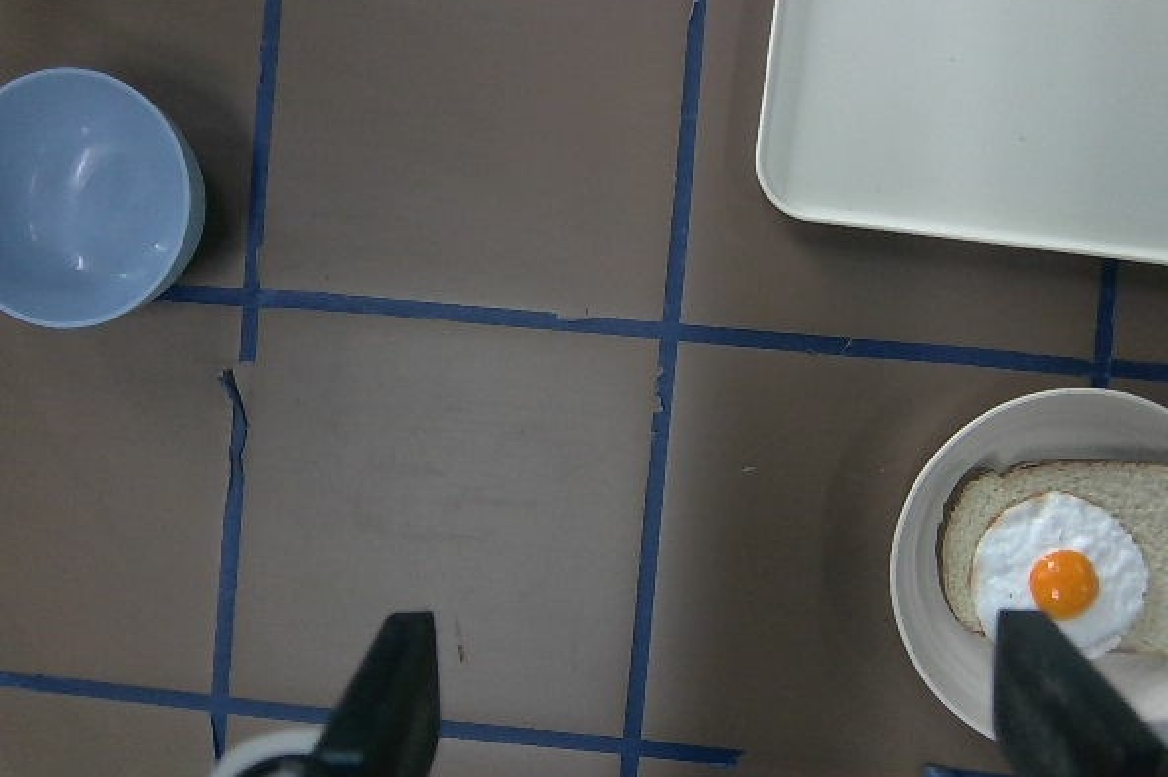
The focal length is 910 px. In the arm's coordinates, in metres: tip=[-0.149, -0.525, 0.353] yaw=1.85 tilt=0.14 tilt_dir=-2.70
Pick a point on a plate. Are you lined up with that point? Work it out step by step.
Plate: pixel (1062, 423)
Going straight down, the gripper lands at: (680, 426)
Offset right in the image ≈ 0.208 m
Offset up in the image ≈ 0.000 m
Image right, in the arm's axes = (cos(yaw), sin(yaw)) = (cos(1.85), sin(1.85)) = (-0.276, 0.961)
Image up, in the arm's axes = (-sin(yaw), cos(yaw)) = (-0.961, -0.276)
Move = offset right · image right + offset up · image up = 0.208 · (-0.276, 0.961) + 0.000 · (-0.961, -0.276) = (-0.057, 0.200) m
Target = tip + move = (-0.149, -0.525) + (-0.057, 0.200) = (-0.206, -0.325) m
Distance to move = √((-0.057)² + 0.200²) = 0.208 m
Lined up (within 0.02 m)? 0.208 ≥ 0.02, so no
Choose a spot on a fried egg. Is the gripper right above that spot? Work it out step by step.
Fried egg: pixel (1054, 555)
Going straight down, the gripper lands at: (680, 426)
Offset right in the image ≈ 0.196 m
Offset up in the image ≈ -0.069 m
Image right, in the arm's axes = (cos(yaw), sin(yaw)) = (cos(1.85), sin(1.85)) = (-0.276, 0.961)
Image up, in the arm's axes = (-sin(yaw), cos(yaw)) = (-0.961, -0.276)
Move = offset right · image right + offset up · image up = 0.196 · (-0.276, 0.961) + (-0.069) · (-0.961, -0.276) = (0.012, 0.207) m
Target = tip + move = (-0.149, -0.525) + (0.012, 0.207) = (-0.137, -0.318) m
Distance to move = √(0.012² + 0.207²) = 0.207 m
Lined up (within 0.02 m)? 0.207 ≥ 0.02, so no
